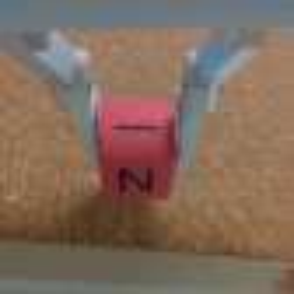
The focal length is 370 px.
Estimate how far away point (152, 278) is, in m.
0.222
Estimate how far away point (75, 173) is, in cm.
22.5
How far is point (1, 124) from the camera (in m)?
0.240
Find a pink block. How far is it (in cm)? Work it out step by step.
Location: (138, 152)
Edges: (99, 148), (173, 148)
Apparent span = 173 − 99 = 74 px
Real span ≈ 3.8 cm
Distance = focal length × real span ÷ apparent span = 370 × 3.8 ÷ 74 = 19.0 cm
